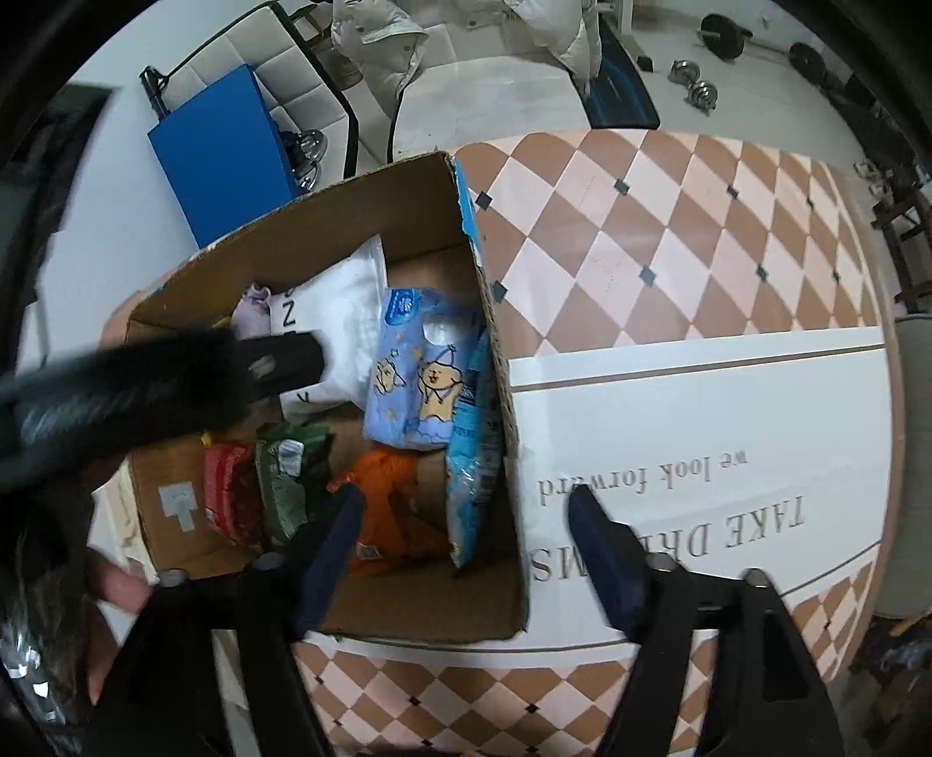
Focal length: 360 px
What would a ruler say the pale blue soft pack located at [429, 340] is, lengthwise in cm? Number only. 9.6
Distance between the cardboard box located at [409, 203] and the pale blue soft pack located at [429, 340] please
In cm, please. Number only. 9.1
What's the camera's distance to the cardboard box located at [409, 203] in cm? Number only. 20.5
